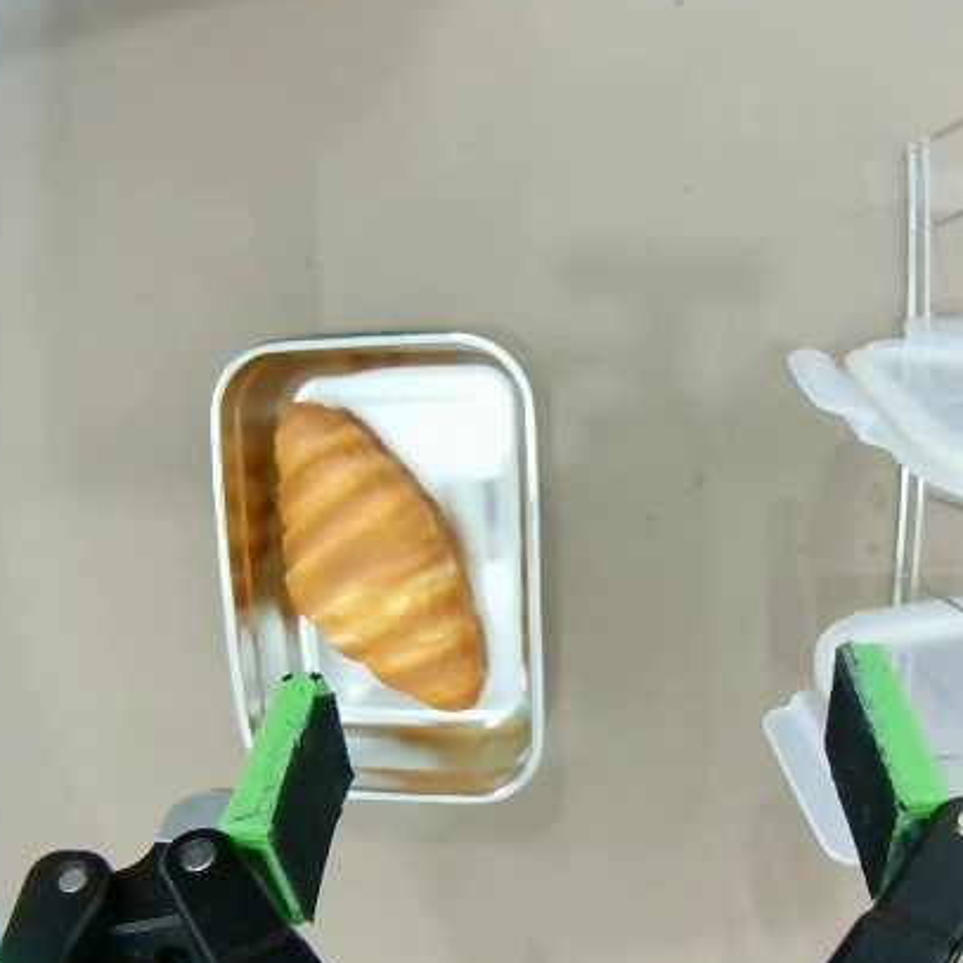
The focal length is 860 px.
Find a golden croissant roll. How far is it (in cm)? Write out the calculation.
Pixel: (377, 580)
Edge pixels: (277, 463), (483, 669)
Apparent span = sqrt((483 - 277)^2 + (669 - 463)^2) = 291 px
Physical span ≈ 12.2 cm
Distance from the camera = focal length * physical span / apparent span = 860 * 12.2 / 291 = 36.1 cm
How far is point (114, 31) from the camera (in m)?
0.347
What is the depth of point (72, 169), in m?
0.359
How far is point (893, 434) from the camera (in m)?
0.224
